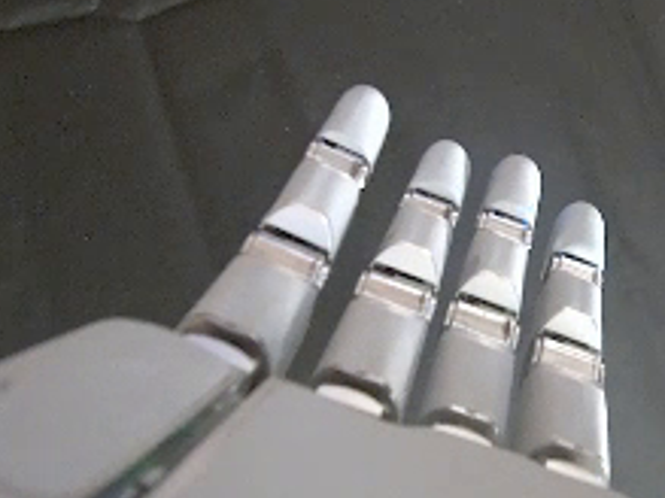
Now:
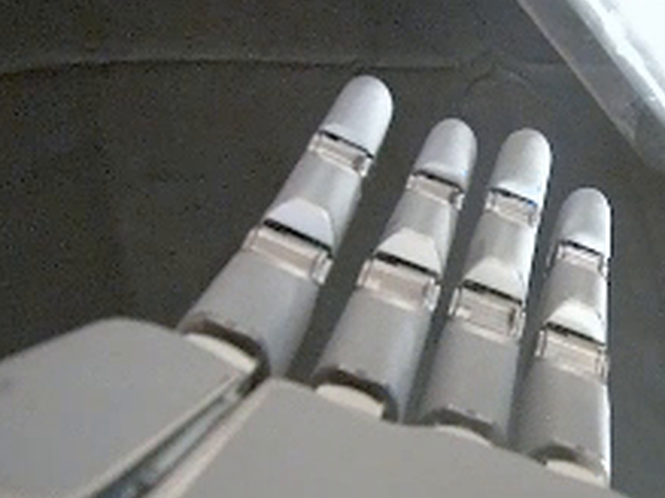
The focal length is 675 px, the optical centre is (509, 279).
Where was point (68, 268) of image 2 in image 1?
[280, 159]
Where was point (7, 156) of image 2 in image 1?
[210, 73]
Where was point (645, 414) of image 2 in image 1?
out of view
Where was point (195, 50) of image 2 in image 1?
out of view
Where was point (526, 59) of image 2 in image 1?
out of view
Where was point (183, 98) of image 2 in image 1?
out of view
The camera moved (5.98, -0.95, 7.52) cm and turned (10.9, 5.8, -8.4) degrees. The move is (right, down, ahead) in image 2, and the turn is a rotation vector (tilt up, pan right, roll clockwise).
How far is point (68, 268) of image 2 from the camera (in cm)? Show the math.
Match in image 1: (280, 159)
Lens distortion: small, but non-square pixels can throw off triangulation
Depth by eye ≈ 42.2 cm
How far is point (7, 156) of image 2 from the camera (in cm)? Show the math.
Match in image 1: (210, 73)
Lens distortion: small, but non-square pixels can throw off triangulation
Depth by eye ≈ 43.1 cm
